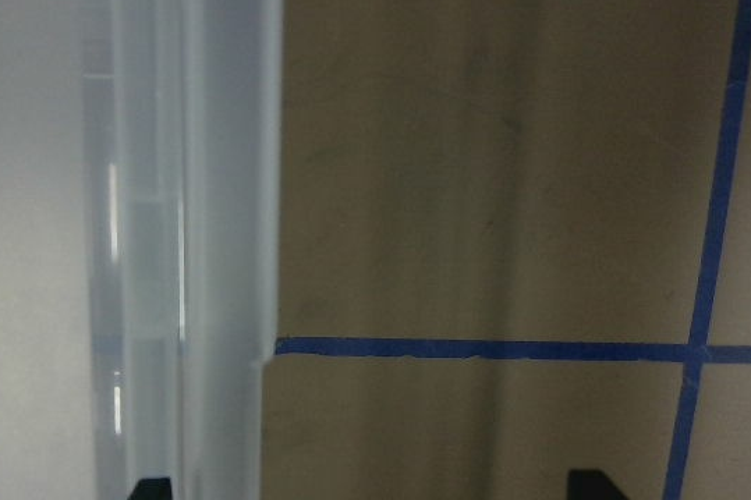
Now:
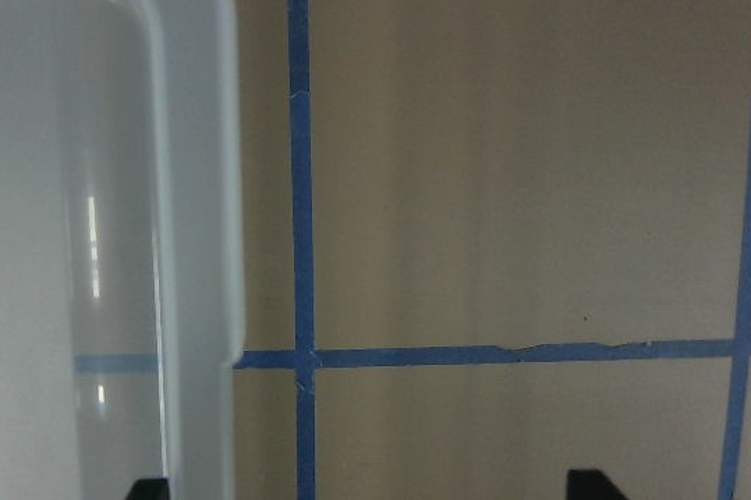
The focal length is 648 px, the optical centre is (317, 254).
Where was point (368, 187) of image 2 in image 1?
out of view
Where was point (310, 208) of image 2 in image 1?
[725, 201]
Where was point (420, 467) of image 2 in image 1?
out of view
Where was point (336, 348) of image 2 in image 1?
[725, 344]
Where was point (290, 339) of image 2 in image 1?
[683, 332]
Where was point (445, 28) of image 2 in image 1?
out of view
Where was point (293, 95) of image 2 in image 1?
[729, 85]
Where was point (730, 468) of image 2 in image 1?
out of view
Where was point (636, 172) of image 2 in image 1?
out of view
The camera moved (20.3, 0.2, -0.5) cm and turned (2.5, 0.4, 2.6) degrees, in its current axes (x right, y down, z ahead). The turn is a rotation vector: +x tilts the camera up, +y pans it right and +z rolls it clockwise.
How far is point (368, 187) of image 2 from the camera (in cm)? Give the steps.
Match in image 1: out of view, so can't triangulate
Estimated depth ≈ 32.9 cm
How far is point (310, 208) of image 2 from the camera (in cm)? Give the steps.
Match in image 1: (725, 201)
Lens distortion: small
With the camera's turn undone = (725, 201) rotated by (-2.5, -0.4, -2.6) degrees = (715, 211)
Parallax in x = 715 - 310 = 405 px
Pixels from centre = 715 - 317 = 398 px
Depth = (focal length × move right - pixels from centre × move ahead) / parallax = (648 × 20.3 - 398 × (-0.5)) / 405 = (13154.4 - (-199)) / 405 = 13353.4 / 405 = 33.0 cm
